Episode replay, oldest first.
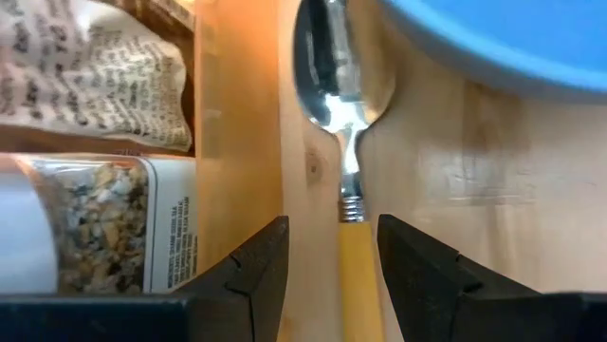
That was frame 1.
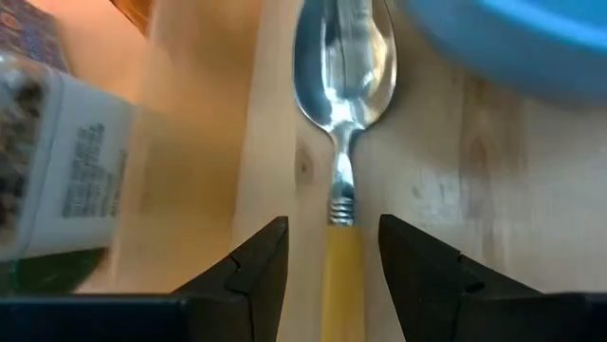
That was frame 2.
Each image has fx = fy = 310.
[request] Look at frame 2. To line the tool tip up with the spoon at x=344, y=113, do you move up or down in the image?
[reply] Shift up, then it points at the spoon at x=344, y=113.
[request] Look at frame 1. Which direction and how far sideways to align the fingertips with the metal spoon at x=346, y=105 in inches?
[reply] For the metal spoon at x=346, y=105: 0.2 in right.
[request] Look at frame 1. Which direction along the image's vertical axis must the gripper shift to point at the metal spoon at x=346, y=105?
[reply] It's up.
